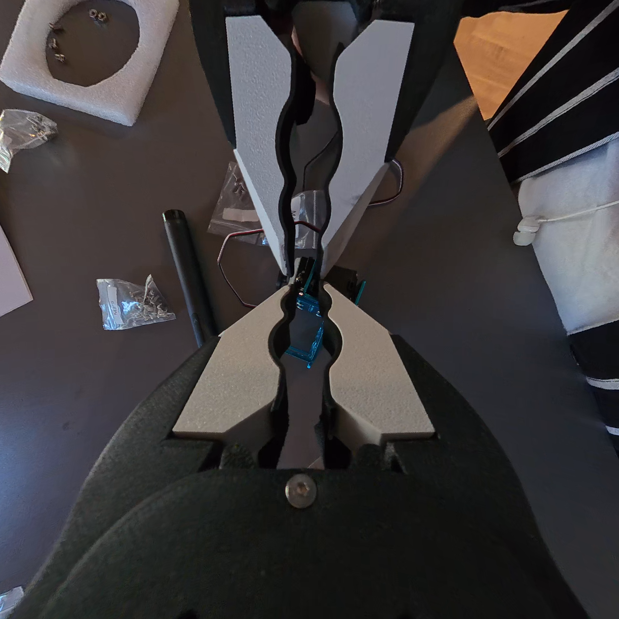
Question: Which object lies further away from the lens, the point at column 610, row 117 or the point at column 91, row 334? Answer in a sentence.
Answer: The point at column 91, row 334 is more distant.

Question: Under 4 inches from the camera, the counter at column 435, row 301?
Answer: No.

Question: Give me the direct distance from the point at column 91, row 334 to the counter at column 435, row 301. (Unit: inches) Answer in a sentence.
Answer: That's roughly 10.9 inches.

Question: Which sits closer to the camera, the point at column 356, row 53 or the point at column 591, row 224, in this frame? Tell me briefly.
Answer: Should be the point at column 356, row 53.

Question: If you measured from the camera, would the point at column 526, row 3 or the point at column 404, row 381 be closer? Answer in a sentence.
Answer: Pretty sure it's the point at column 404, row 381.

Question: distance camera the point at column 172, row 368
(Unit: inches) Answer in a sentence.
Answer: It's 8.2 inches away.

